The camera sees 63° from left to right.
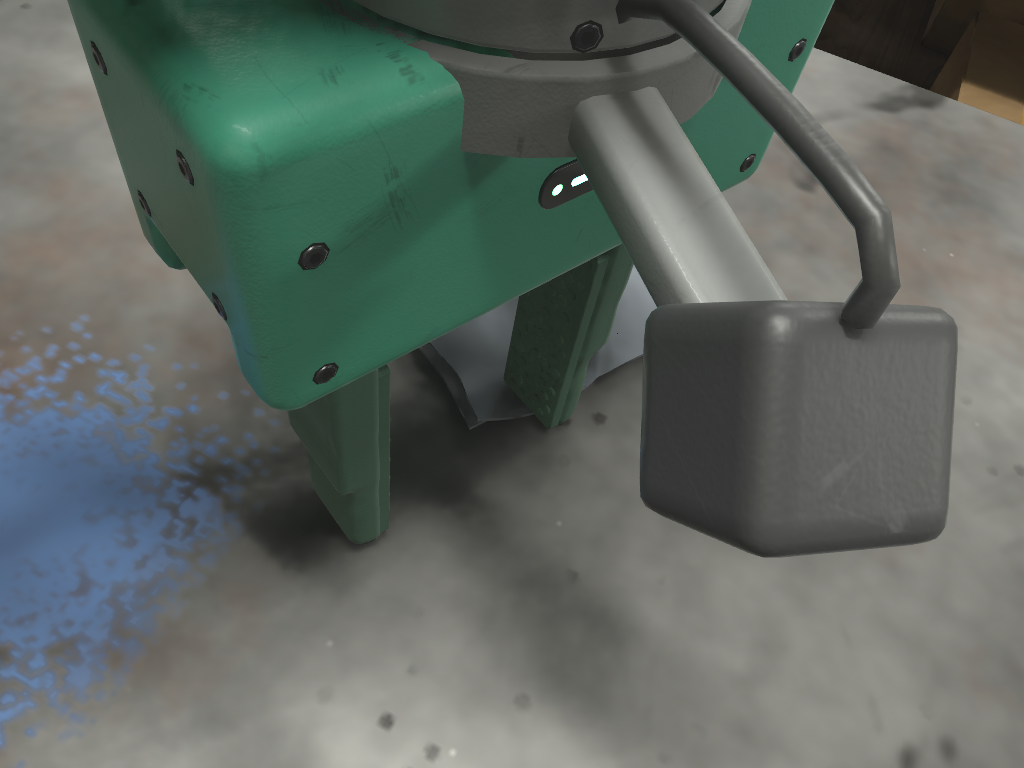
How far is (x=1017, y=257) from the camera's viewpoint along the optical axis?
31.6cm

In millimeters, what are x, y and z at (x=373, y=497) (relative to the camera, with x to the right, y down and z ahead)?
(-32, 27, 194)

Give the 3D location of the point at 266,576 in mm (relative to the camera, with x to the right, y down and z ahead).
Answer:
(-61, 48, 207)

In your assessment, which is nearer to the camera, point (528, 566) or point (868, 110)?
point (528, 566)

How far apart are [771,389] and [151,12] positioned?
0.080 m

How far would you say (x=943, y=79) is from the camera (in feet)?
4.557

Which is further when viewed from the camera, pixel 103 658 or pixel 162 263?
pixel 162 263

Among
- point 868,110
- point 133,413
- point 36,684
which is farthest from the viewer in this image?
point 868,110

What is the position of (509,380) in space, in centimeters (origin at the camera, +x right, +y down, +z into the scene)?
(-0.1, -0.1, 24.3)

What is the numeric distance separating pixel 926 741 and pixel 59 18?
384mm

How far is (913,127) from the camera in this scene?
358 millimetres

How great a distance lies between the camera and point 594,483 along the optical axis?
0.235 meters

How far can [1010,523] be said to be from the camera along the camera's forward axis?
244 mm

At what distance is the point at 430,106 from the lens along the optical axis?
0.319 ft

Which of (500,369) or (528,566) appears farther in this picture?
(500,369)

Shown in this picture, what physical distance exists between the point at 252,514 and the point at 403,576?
43 mm

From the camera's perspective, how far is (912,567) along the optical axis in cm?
23.2

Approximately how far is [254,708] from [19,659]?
2.13 inches

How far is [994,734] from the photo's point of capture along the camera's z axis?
20.7cm

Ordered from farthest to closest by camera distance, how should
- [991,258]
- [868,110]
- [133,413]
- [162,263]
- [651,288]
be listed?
1. [868,110]
2. [991,258]
3. [162,263]
4. [133,413]
5. [651,288]

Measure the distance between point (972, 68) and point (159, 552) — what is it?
55.12 inches

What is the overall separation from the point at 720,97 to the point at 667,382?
71mm

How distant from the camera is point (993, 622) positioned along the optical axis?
225 millimetres
